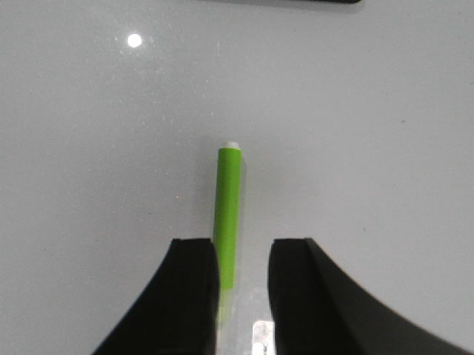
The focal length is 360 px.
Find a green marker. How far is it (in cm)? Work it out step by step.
Position in the image: (227, 190)
Endpoints: (222, 288), (230, 142)
Size in the image = √((230 - 222)² + (288 - 142)²) = 146 px
True size ≈ 9.8 cm
Depth = focal length × true size / size in the image = 360 × 9.8 / 146 = 24.2 cm
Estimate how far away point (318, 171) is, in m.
0.256
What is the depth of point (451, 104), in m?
0.265
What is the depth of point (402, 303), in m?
0.244
